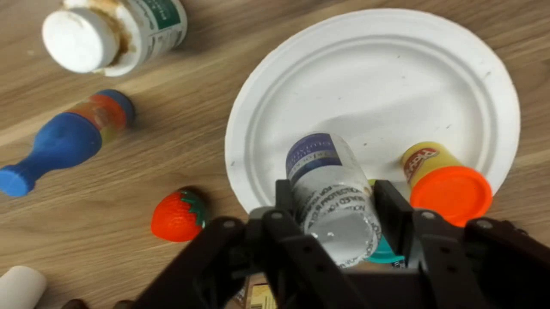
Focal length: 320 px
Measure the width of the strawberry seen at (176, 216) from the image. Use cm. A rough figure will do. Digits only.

4

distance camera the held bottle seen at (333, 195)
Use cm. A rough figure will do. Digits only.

15

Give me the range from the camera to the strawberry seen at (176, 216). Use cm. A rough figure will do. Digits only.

26

